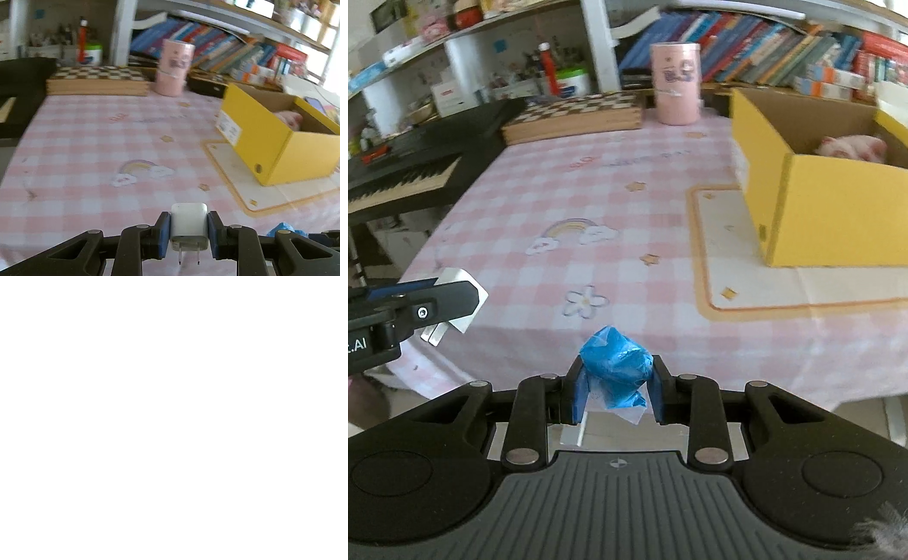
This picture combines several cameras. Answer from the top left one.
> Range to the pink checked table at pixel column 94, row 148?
Looks like 383 mm.
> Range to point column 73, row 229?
Looks like 239 mm.
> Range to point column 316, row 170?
Looks like 399 mm.
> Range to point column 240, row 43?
Looks like 833 mm.
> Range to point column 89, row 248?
Looks like 75 mm.
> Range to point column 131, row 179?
Looks like 333 mm.
